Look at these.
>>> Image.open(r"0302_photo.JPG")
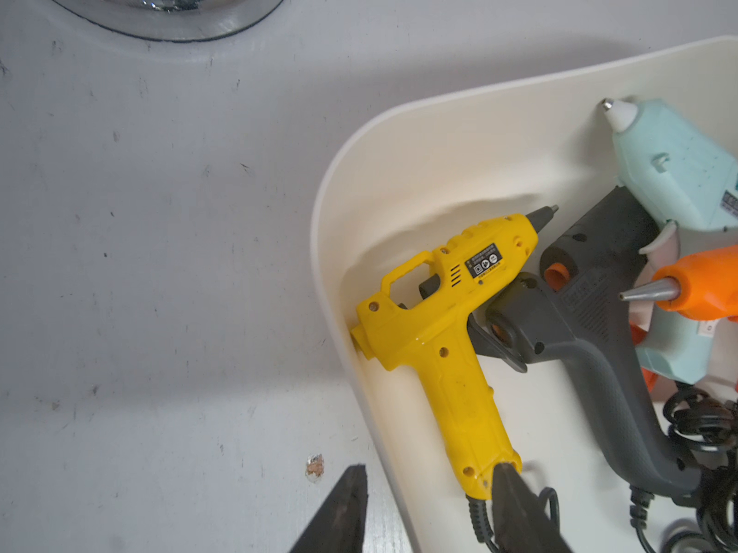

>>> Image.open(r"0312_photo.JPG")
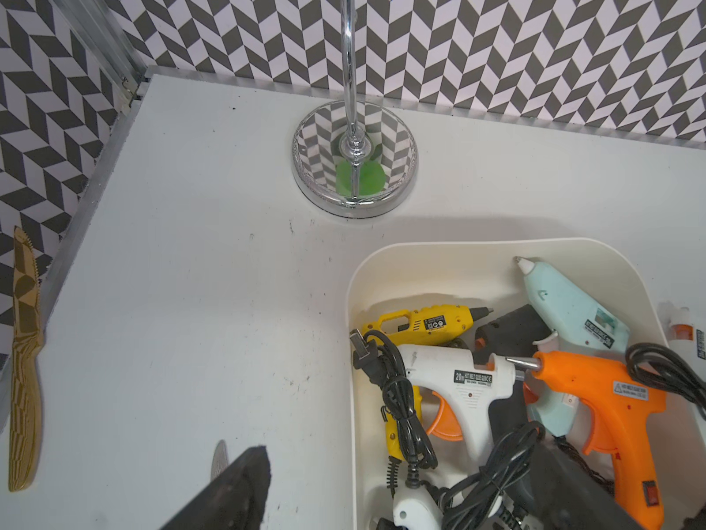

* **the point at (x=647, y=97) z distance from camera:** 0.386 metres.
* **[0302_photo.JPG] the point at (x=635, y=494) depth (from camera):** 0.160 metres.
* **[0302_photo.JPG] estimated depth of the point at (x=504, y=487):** 0.074 metres.
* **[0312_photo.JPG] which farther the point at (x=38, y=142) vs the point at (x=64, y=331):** The point at (x=38, y=142).
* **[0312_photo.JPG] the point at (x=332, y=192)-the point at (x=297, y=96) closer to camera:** The point at (x=332, y=192).
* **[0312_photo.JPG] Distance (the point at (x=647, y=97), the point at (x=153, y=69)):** 0.681 metres.
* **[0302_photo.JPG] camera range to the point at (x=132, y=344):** 0.162 metres.
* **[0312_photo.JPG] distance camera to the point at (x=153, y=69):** 0.439 metres.
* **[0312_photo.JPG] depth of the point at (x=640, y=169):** 0.396 metres.
